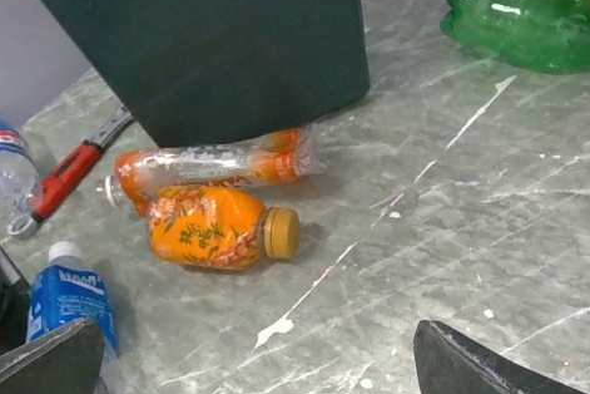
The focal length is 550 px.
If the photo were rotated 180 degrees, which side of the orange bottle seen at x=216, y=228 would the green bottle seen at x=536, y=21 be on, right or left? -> left
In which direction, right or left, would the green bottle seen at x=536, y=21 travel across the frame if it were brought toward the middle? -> left
